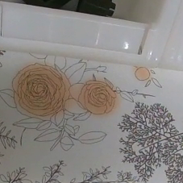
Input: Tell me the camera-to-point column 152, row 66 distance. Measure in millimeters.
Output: 220 mm.
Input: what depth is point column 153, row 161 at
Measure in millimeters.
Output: 225 mm.
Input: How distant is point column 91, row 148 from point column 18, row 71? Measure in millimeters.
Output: 74 mm.
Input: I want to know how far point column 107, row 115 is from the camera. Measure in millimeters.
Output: 228 mm.
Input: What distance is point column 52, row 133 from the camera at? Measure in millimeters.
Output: 212 mm.
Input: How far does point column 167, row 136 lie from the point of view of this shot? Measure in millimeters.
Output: 235 mm.
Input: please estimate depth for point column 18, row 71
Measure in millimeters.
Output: 222 mm.
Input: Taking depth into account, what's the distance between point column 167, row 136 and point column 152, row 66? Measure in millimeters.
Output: 55 mm.
